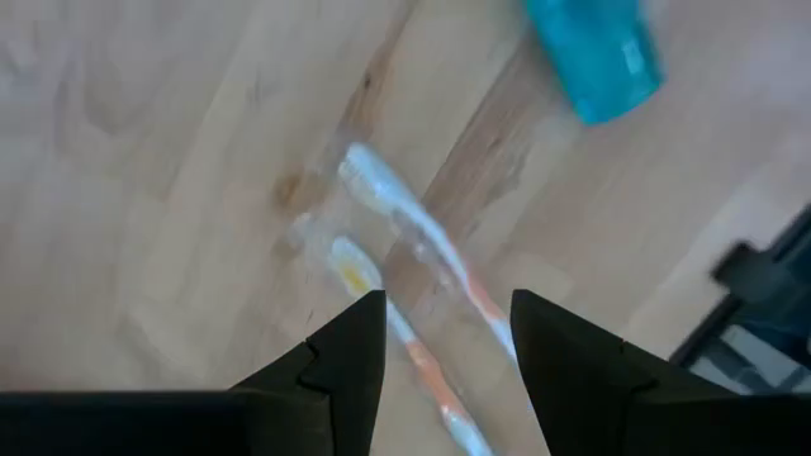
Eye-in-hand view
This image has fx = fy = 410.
Lateral shift needed to align the end effector with the toothbrush near (352,266)?
Answer: left by 1.5 inches
How far forward must the end effector still travel before its fingertips draw level with the toothbrush near (352,266)?
Answer: ~3.2 inches
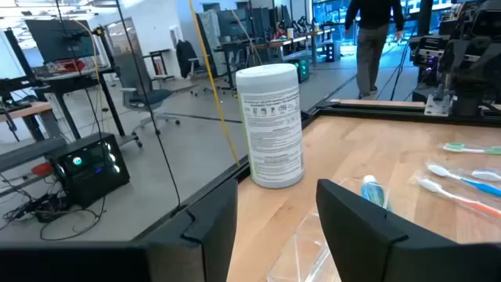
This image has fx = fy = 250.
Lateral shift needed to align the end effector with the white cap near (369,178)?
Answer: right by 7.4 inches
How far forward must the end effector still travel before its fingertips draw level with the white cap near (369,178)?
Answer: ~11.3 inches
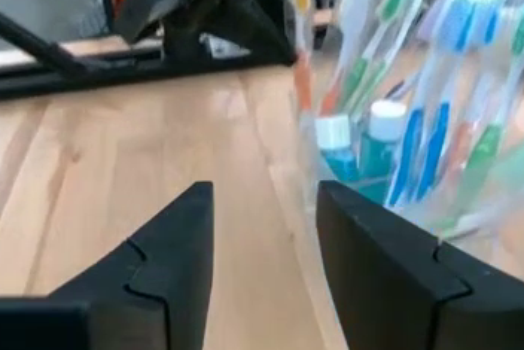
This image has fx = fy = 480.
Lateral shift needed to align the end effector with the blue toothbrush near (459,2)?
Answer: right by 4.0 inches
How far forward must the end effector still travel before its fingertips draw level with the blue toothbrush near (459,2)?
Answer: ~5.1 inches
